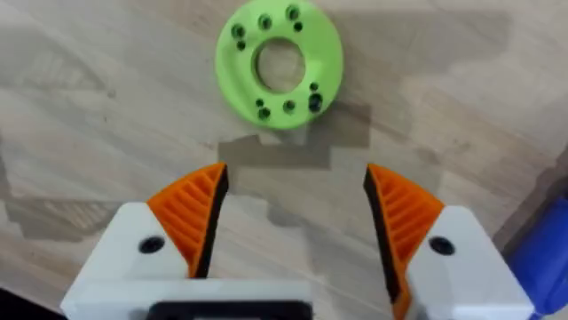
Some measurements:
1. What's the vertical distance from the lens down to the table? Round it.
about 25 centimeters
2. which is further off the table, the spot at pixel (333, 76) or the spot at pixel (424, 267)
the spot at pixel (424, 267)
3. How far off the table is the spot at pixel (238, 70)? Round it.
about 2 centimeters
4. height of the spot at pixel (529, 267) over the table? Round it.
about 3 centimeters
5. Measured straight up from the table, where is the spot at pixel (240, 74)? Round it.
about 2 centimeters
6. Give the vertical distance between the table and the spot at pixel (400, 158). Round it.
about 0 centimeters
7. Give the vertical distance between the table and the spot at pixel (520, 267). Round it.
about 2 centimeters
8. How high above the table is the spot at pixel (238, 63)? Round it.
about 2 centimeters
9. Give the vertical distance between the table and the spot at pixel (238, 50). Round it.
about 2 centimeters
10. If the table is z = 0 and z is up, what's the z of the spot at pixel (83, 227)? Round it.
about 0 centimeters
